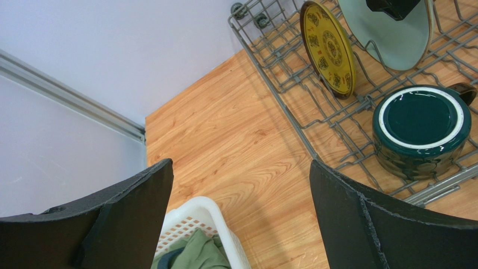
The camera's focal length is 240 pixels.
Q: To blur out the part of the yellow plate at (324, 36) for privacy, which half of the image should I blur, left or right?
[1] right
[2] left
A: [1]
Q: Imagine arms parked at each side of the frame. Which arm, left or right, would need to stretch more to reach the yellow plate at (324, 36)?
[1] left
[2] right
A: [1]
